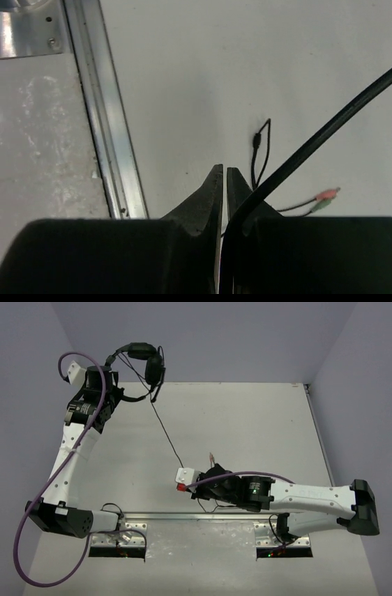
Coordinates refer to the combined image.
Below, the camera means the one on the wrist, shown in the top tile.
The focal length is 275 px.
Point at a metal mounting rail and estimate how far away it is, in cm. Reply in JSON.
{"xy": [105, 113], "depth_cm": 31.9}
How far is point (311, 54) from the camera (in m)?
0.426
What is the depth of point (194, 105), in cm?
35.5
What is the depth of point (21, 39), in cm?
29.4
